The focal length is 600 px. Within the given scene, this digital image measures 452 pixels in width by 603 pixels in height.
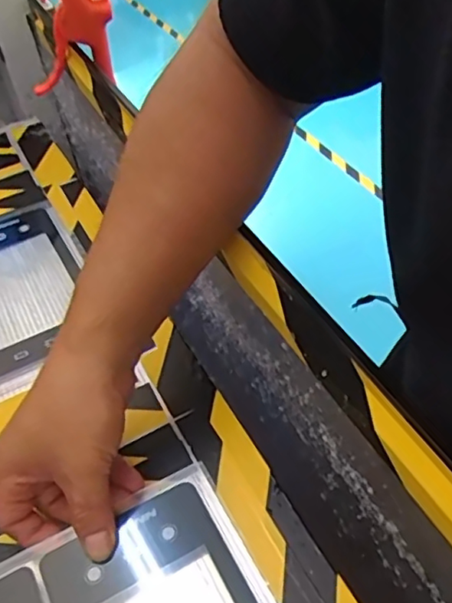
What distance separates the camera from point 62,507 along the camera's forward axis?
376mm

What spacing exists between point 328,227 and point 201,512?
0.393 metres

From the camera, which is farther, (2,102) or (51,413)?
(2,102)

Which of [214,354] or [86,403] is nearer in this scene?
[86,403]

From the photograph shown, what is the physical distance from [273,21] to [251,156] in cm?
8.0

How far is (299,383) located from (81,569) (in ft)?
0.570

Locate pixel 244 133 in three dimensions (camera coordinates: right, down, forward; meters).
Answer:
(0.012, -0.103, 0.370)

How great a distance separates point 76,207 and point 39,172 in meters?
0.088

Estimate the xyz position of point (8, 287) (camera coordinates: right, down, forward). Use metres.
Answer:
(-0.193, -0.012, 0.536)

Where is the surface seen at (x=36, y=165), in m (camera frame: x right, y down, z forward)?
(-0.212, -0.152, 0.678)

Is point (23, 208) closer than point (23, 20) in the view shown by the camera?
Yes

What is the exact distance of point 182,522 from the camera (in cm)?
37.0

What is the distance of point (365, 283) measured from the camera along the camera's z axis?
0.694 metres

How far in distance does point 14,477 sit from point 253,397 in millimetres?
218

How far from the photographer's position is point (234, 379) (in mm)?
548

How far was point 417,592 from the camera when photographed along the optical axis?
350mm

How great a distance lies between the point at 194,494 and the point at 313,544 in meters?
0.081

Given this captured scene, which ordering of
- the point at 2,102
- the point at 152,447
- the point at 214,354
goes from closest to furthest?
the point at 152,447, the point at 214,354, the point at 2,102

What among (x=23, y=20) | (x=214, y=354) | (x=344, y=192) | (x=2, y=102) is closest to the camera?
(x=214, y=354)

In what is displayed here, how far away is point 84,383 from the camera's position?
1.108ft

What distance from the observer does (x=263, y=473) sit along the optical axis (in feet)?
1.288

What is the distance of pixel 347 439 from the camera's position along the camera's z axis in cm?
35.0

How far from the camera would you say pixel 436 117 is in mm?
270
